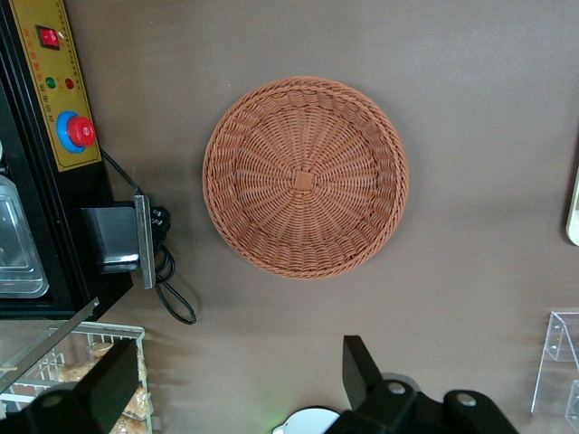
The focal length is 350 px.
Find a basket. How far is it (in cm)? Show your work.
Pixel: (306, 171)
Opposite edges: (203, 177), (407, 177)
Size in pixels = 407 − 203 = 204 px
Physical size ≈ 28.9 cm
Depth = focal length × physical size ÷ size in pixels = 350 × 28.9 ÷ 204 = 49.6 cm
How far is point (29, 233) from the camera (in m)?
0.510
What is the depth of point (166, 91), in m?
0.528
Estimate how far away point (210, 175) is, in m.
0.509
